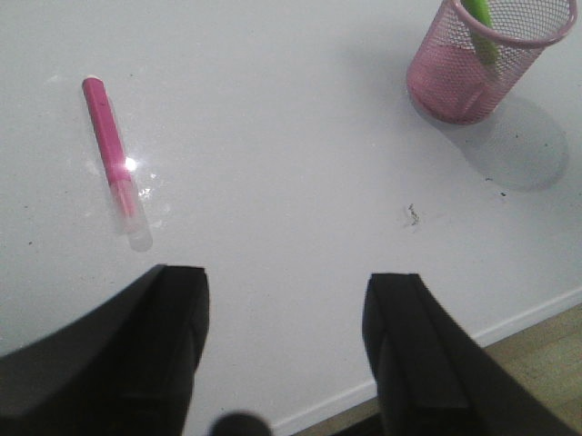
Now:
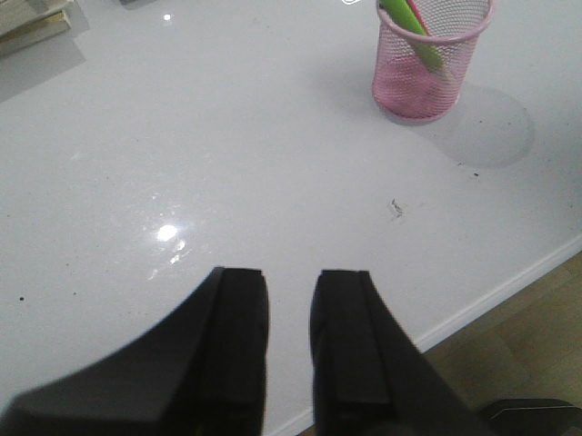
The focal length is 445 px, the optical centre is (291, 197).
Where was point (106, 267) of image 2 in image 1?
[73, 219]
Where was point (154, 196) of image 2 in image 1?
[141, 146]
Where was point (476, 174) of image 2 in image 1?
[503, 194]
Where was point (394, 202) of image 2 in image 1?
[411, 207]
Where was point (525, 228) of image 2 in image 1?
[543, 263]
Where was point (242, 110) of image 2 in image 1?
[258, 66]
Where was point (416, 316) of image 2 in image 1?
hidden
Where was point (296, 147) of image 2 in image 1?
[313, 123]
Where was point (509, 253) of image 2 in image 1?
[523, 287]
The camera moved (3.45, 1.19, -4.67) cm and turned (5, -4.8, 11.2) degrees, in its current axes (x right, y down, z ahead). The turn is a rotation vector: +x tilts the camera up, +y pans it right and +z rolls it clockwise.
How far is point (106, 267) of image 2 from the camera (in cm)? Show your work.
In image 1: (73, 219)
Lens distortion: small
Without the rotation = (73, 219) rotated by (-5, 4.8, -11.2) degrees = (127, 294)
Shift in y = 294 - 267 = 27 px
Pixels from centre = 294 - 197 = 97 px
Depth = (focal length · move down - pixels from centre · move ahead) / shift = (445 · 1.19 - 97 · (-4.67)) / 27 = (529.55 - (-452.99)) / 27 = 982.54 / 27 = 36.4 cm
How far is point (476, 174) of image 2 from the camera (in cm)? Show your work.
In image 1: (503, 194)
Lens distortion: small
Without the rotation = (503, 194) rotated by (-5, 4.8, -11.2) degrees = (549, 187)
Shift in x = 549 - 476 = 73 px
Pixels from centre = 549 - 291 = 258 px
Depth = (focal length · move right - pixels from centre · move ahead) / shift = (445 · 3.45 - 258 · (-4.67)) / 73 = (1535.25 - (-1204.86)) / 73 = 2740.11 / 73 = 37.5 cm
